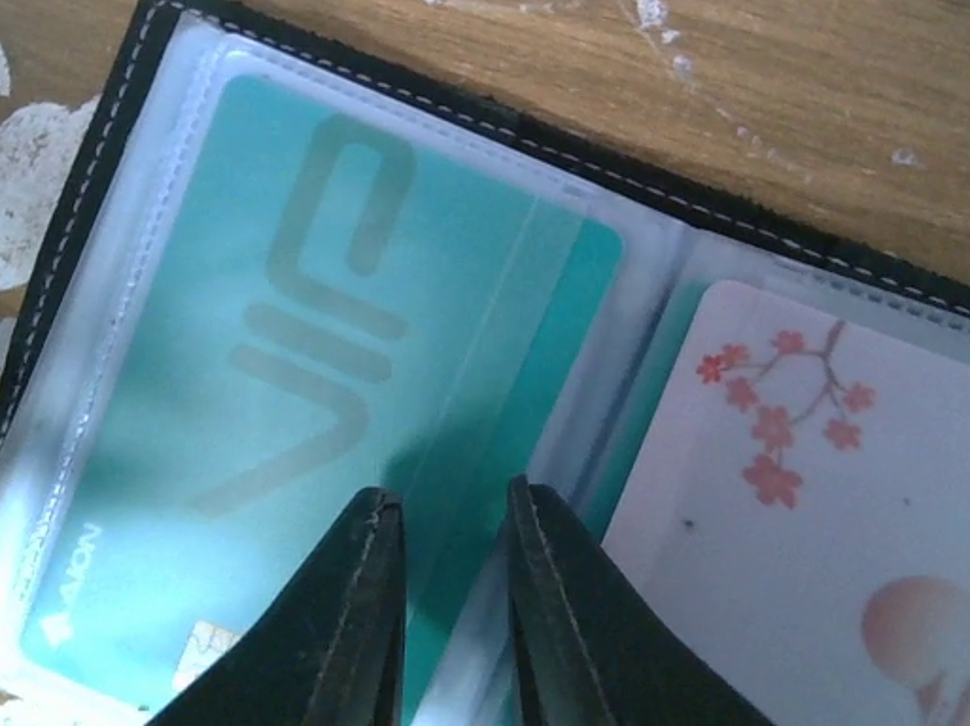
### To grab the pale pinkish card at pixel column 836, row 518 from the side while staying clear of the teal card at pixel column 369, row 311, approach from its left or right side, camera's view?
right

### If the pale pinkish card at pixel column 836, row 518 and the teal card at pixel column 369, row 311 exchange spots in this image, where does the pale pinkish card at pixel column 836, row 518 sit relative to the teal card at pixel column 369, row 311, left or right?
left

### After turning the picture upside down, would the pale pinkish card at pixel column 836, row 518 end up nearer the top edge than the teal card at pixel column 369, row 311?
yes

